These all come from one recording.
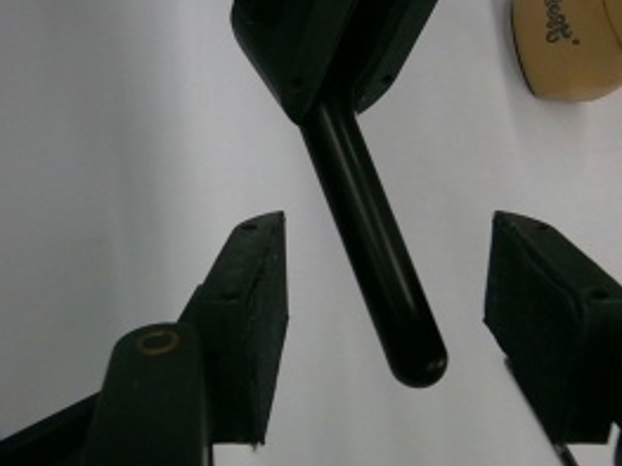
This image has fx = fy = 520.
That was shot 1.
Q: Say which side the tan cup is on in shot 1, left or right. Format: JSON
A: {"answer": "right"}
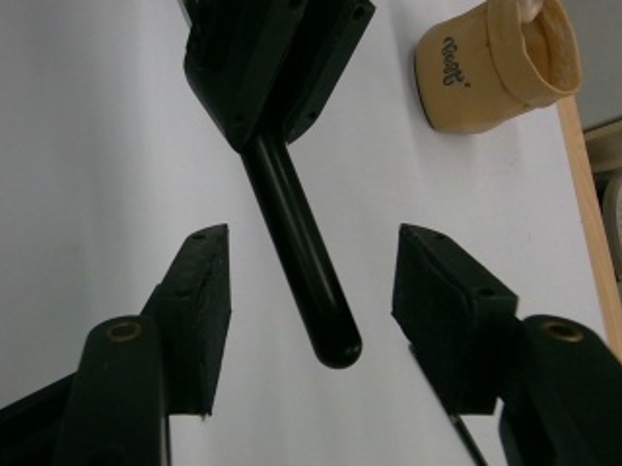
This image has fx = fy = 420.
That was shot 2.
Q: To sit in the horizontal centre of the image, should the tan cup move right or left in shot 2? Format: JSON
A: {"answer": "left"}
